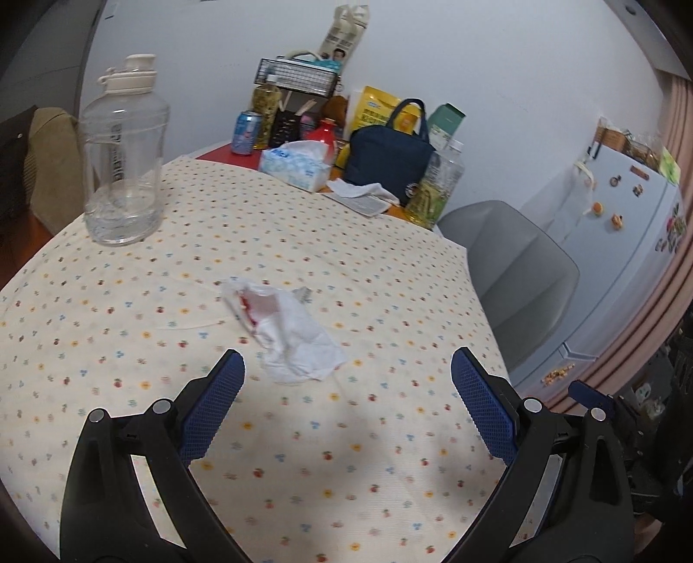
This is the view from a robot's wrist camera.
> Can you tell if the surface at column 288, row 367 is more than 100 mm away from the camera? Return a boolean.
True
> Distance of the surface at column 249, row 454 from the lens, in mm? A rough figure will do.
Roughly 151 mm
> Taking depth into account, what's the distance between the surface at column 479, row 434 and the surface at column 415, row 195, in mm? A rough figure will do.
Roughly 544 mm
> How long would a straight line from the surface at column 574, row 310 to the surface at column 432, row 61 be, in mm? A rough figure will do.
Roughly 1121 mm
